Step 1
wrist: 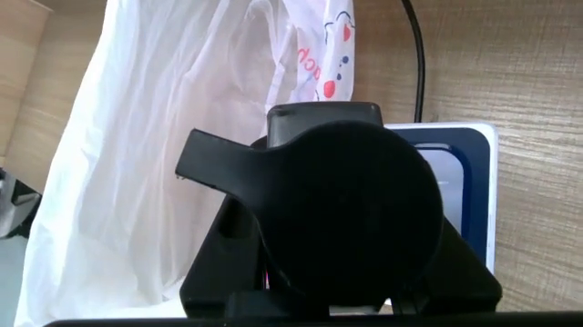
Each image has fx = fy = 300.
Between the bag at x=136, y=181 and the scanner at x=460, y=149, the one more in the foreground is the scanner.
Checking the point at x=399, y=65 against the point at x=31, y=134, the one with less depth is the point at x=399, y=65.
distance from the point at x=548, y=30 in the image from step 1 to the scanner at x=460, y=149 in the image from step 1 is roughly 12.9cm
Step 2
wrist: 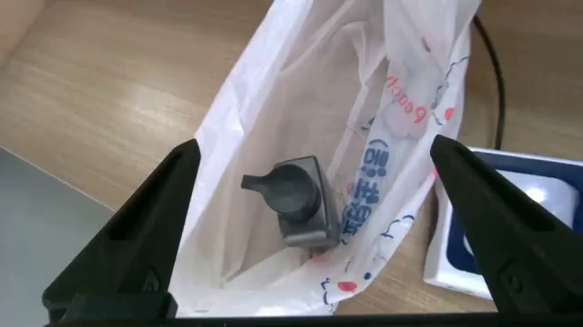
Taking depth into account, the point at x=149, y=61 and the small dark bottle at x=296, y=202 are 37.7cm apart.
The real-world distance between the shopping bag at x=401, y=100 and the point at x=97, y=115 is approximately 40.8cm.
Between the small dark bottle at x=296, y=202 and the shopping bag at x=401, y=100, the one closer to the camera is the small dark bottle.
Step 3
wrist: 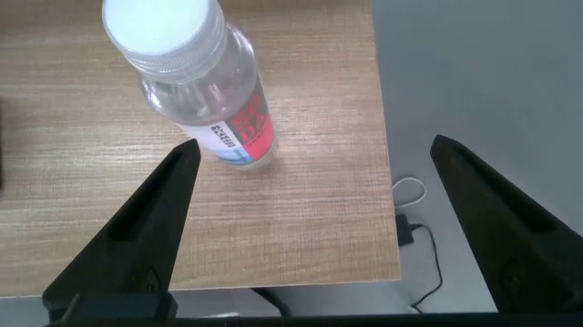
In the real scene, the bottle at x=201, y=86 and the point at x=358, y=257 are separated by 21.7cm, point to point.
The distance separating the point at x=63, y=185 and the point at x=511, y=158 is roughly 124.3cm.
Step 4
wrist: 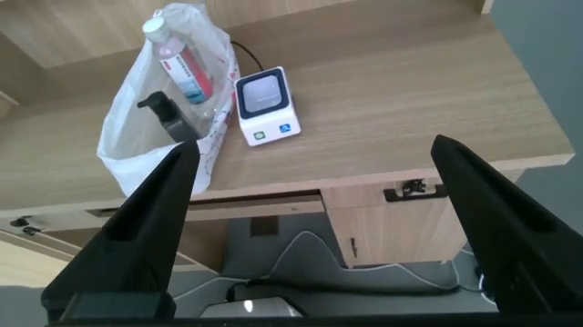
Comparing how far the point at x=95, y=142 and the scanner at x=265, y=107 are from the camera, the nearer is the scanner at x=265, y=107.
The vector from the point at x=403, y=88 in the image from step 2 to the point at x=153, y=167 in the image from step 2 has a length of 30.6cm.
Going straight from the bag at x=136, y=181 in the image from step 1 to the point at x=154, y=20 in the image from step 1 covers 12.6cm.
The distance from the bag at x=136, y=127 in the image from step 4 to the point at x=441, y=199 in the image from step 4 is 55.2cm.
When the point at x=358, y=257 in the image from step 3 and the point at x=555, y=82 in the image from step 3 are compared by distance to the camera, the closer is the point at x=358, y=257 in the image from step 3.
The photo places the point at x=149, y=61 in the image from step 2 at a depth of 43.8cm.
